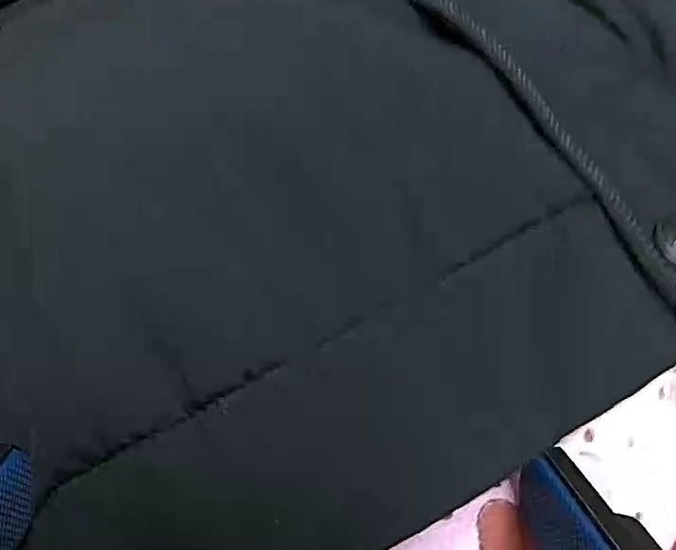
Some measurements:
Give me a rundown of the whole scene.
A dark, nearly black piece of fabric, probably a jacket, fills most of the view, with a stitched seam running diagonally across it and a cord or piping at upper right. Blue and black gripper tips show at the bottom left and bottom right. A pale pinkish surface with small spots is visible in the lower right corner, and a fingertip shows next to the right gripper tip.
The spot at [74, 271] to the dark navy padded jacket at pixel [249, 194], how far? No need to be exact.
4 cm
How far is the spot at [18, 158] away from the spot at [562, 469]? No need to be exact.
13 cm
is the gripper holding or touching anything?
The tips are right at the dark fabric, but I can't tell if they're actually gripping it.
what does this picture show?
A close-up of dark, seamed fabric, likely a jacket, with blue and black gripper tips at the lower edges and a pale spotted surface underneath.
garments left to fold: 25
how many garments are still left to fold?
25 garments
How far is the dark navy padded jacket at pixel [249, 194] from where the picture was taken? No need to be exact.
11 cm
